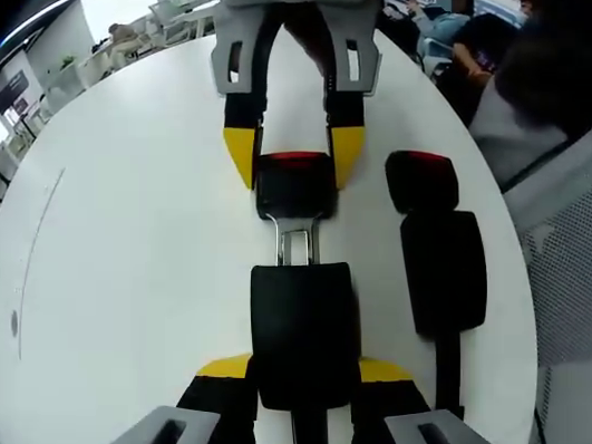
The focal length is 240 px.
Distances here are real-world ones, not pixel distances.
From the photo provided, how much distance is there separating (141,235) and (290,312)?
0.467 ft

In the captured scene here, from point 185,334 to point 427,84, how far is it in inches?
16.12

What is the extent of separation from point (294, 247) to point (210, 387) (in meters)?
0.103

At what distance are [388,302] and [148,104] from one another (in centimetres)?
37.7

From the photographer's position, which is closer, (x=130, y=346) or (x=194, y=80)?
(x=130, y=346)

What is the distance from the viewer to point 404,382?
6.8 centimetres

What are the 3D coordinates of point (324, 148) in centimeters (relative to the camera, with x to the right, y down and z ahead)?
(2.5, -6.3, 19.8)

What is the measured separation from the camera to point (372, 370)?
0.080m

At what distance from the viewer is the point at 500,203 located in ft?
0.561

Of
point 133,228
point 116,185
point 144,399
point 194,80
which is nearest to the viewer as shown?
point 144,399

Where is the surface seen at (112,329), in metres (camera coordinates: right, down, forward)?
(-0.144, 0.078, 0.129)

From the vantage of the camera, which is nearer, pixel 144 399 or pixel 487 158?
pixel 144 399

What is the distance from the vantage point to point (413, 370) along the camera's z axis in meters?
0.114

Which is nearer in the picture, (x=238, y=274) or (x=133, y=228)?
(x=238, y=274)

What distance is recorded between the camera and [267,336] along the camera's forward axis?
0.101 metres

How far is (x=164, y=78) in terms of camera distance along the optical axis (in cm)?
30.7

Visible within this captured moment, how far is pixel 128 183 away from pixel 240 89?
0.496 feet

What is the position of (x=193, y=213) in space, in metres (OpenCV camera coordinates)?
(-0.079, -0.008, 0.172)

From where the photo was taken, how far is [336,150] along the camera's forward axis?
15.0 cm

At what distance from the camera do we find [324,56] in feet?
0.424

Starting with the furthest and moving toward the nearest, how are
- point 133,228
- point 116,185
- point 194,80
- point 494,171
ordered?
point 194,80 > point 494,171 > point 116,185 > point 133,228

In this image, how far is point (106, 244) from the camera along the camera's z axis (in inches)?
6.43

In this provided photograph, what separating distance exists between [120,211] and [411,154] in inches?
9.88
